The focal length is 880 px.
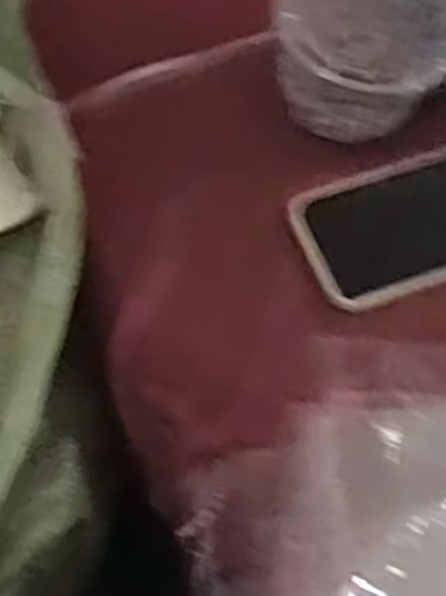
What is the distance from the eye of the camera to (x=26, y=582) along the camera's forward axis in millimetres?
487

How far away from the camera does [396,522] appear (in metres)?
0.45

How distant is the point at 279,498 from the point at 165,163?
0.24m

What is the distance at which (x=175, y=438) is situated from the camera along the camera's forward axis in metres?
0.48

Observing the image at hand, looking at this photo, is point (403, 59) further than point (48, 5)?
No

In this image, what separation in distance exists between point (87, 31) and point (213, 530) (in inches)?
16.64

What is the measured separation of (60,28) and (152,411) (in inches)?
13.62

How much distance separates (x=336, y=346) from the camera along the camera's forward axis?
20.58 inches

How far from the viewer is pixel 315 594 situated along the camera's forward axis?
17.19 inches

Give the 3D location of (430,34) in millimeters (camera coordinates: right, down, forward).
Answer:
(125, -161, 555)

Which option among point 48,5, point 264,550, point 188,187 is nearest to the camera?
point 264,550

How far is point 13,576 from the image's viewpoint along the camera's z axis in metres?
0.47

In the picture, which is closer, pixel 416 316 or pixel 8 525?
pixel 8 525

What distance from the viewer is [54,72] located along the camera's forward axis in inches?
27.20

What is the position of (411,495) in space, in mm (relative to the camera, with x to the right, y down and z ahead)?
(93, 99, 456)

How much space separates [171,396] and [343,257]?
14.3cm

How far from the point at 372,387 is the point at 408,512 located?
0.256 feet

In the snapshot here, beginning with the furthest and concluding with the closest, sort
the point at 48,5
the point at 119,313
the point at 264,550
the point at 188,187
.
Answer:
the point at 48,5, the point at 188,187, the point at 119,313, the point at 264,550

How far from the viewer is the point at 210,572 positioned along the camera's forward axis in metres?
0.45

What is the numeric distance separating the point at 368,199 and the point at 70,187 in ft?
0.60

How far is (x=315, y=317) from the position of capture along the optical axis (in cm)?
53.5

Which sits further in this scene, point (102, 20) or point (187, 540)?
point (102, 20)

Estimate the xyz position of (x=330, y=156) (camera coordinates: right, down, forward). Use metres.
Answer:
(0.071, -0.095, 0.599)
